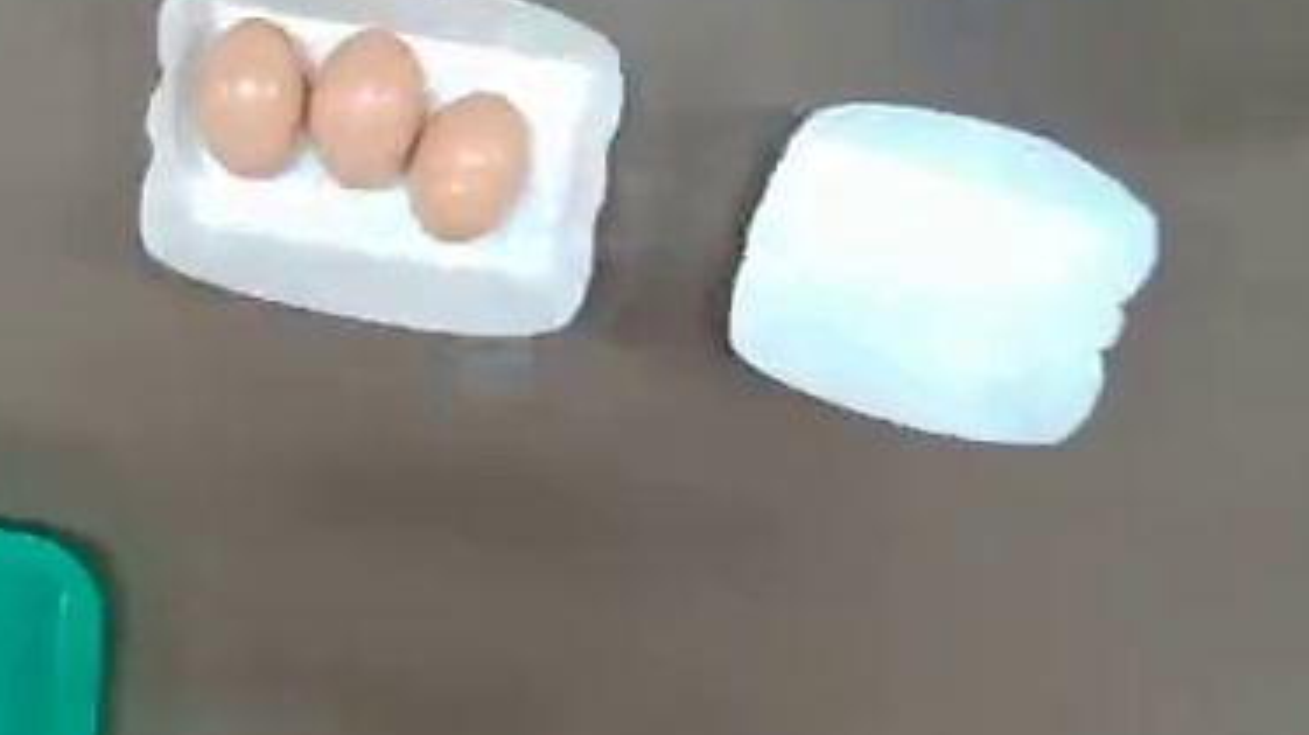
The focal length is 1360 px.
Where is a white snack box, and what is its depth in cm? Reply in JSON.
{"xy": [299, 239], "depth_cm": 53.6}
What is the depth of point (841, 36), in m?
0.517
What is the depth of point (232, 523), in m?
0.580
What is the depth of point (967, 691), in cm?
59.4
